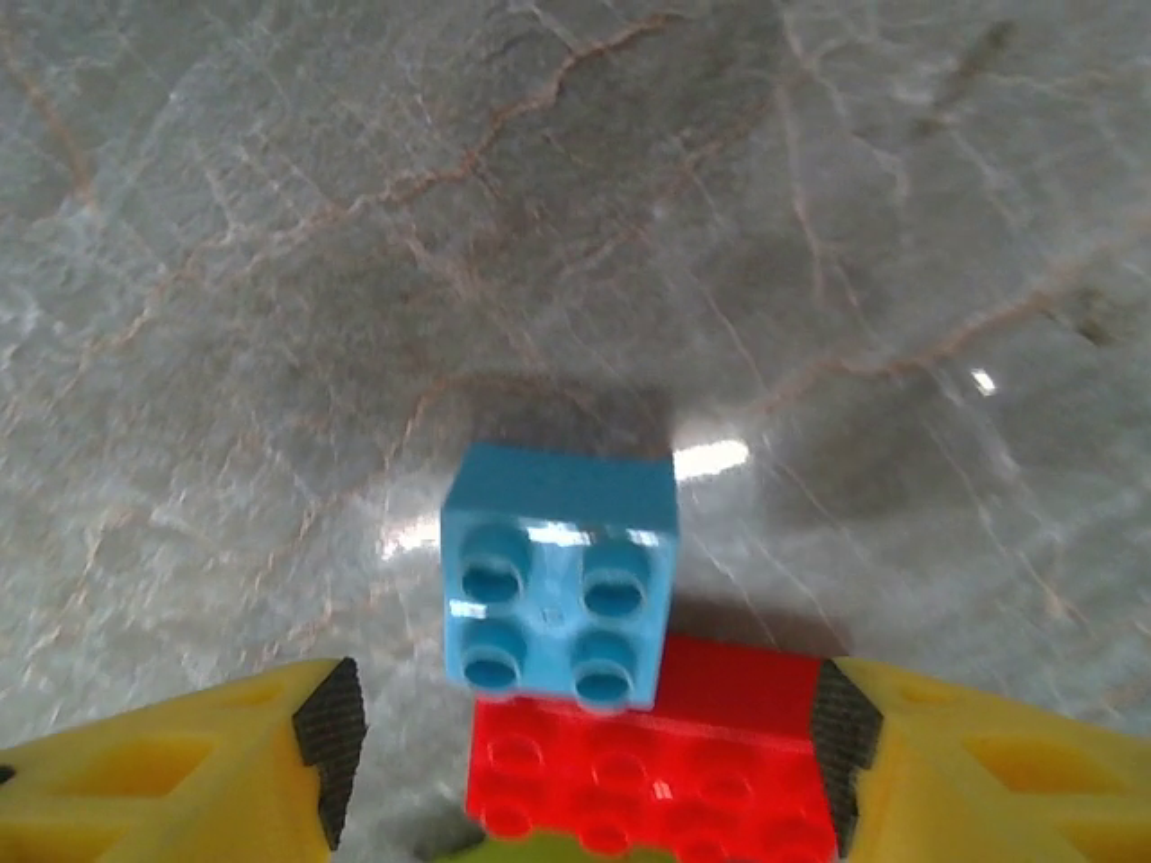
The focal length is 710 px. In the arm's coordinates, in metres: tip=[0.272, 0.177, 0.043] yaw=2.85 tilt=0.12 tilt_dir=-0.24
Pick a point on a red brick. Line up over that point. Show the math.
Red brick: at (648, 765)
Going straight down, the gripper lands at: (590, 659)
Gap right in the picture ≈ 0.009 m
Gap up in the picture ≈ -0.024 m
Picture right, in the arm's axes = (cos(yaw), sin(yaw)) = (cos(2.85), sin(2.85)) = (-0.958, 0.287)
Picture up, in the arm's axes = (-sin(yaw), cos(yaw)) = (-0.287, -0.958)
Move = gap right × picture right + gap up × picture up = 0.009 × (-0.958, 0.287) + (-0.024) × (-0.287, -0.958) = (-0.002, 0.026) m
Target = tip + move = (0.272, 0.177) + (-0.002, 0.026) = (0.270, 0.203) m
Length of the move = √((-0.002)² + 0.026²) = 0.026 m
Lined up already (within 0.02 m)? 0.026 ≥ 0.02, so no
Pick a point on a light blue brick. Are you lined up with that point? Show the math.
Light blue brick: at (562, 596)
Going straight down, the gripper lands at: (590, 659)
Gap right in the picture ≈ -0.004 m
Gap up in the picture ≈ 0.009 m
Picture right, in the arm's axes = (cos(yaw), sin(yaw)) = (cos(2.85), sin(2.85)) = (-0.958, 0.287)
Picture up, in the arm's axes = (-sin(yaw), cos(yaw)) = (-0.287, -0.958)
Move = gap right × picture right + gap up × picture up = -0.004 × (-0.958, 0.287) + 0.009 × (-0.287, -0.958) = (0.001, -0.010) m
Target = tip + move = (0.272, 0.177) + (0.001, -0.010) = (0.273, 0.167) m
Length of the move = √(0.001² + (-0.010)²) = 0.010 m
Lined up (within 0.02 m)? 0.010 < 0.02, so yes
